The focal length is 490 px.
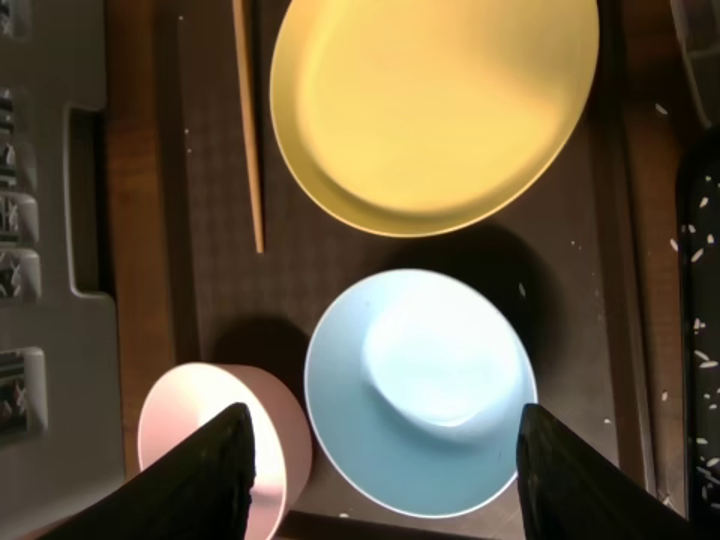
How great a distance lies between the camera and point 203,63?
0.354 meters

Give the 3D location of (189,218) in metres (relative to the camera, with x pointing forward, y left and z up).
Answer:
(0.362, 0.124, 0.038)

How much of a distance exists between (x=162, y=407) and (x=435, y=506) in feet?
0.620

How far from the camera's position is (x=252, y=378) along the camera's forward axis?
299mm

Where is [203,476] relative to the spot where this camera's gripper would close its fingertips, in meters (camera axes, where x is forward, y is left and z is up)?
(-0.012, 0.030, 0.000)

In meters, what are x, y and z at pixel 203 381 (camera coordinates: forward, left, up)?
(0.315, 0.100, -0.071)

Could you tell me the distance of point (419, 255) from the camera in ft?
0.916

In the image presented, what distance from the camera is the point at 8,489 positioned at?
1.094 feet

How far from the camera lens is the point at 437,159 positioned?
0.889 ft

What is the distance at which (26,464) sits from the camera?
34.4 centimetres

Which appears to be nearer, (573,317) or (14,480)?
(573,317)

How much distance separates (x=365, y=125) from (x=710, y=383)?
223mm

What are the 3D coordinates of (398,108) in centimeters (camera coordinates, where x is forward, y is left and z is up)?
(28.1, -2.3, 9.4)

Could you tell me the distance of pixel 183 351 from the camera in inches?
14.45

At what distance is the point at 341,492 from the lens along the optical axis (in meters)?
0.306

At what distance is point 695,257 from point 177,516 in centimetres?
23.5

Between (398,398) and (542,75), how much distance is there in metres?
0.192

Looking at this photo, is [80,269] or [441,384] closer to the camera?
[441,384]

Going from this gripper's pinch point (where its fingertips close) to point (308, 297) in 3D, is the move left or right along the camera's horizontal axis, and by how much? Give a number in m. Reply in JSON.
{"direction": "left", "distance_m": 0.036}

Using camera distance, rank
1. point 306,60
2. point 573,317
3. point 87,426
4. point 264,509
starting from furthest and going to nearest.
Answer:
point 87,426 → point 264,509 → point 306,60 → point 573,317

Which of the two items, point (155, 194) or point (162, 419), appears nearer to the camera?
point (162, 419)

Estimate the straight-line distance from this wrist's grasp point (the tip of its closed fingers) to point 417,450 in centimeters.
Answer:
19.1

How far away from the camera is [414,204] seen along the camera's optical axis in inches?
10.92

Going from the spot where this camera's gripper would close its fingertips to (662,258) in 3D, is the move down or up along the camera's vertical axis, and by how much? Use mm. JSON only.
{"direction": "up", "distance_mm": 40}

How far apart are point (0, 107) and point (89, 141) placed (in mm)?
65

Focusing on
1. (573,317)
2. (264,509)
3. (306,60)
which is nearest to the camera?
(573,317)

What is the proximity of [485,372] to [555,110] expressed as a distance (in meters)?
0.140
